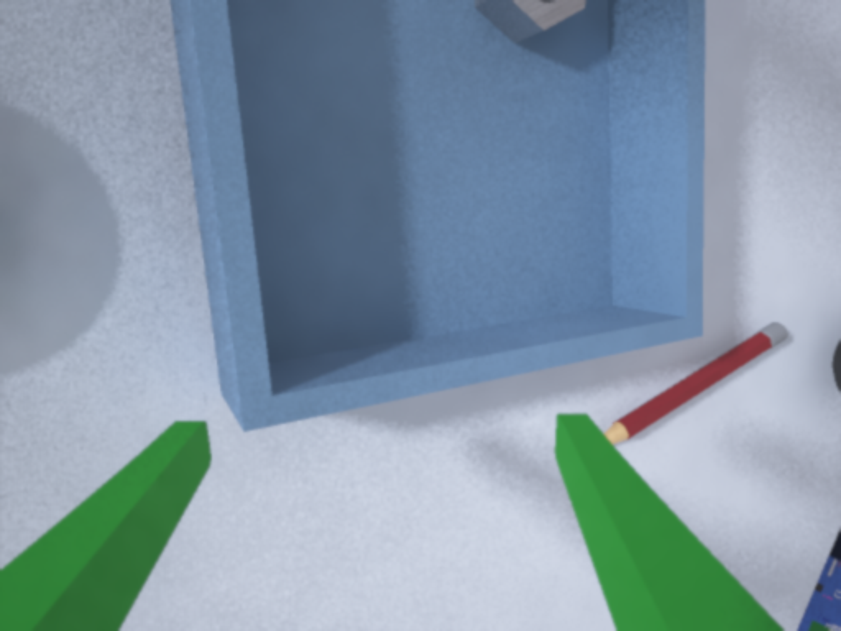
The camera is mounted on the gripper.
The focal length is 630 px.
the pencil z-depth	26.9 cm
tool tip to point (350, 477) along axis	7.1 cm
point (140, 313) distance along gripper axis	5.4 cm
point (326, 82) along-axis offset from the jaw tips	8.6 cm
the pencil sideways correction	right 12.5 cm
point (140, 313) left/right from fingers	left 7.2 cm
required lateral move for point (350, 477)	left
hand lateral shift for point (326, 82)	left 2.1 cm
